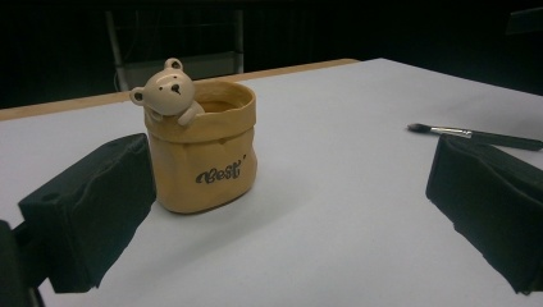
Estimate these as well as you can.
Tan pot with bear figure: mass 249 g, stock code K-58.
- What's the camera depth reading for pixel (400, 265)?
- 17.7 centimeters
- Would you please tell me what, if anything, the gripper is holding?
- The gripper is open and isn't holding anything.
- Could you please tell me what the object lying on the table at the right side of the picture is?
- A paintbrush
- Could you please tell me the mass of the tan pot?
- 249 g
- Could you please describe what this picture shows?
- A tan sack-shaped pot with a small bear figure on its rim stands on a white tabletop, with a brush lying to the right and dark gripper jaws at both sides of the view.
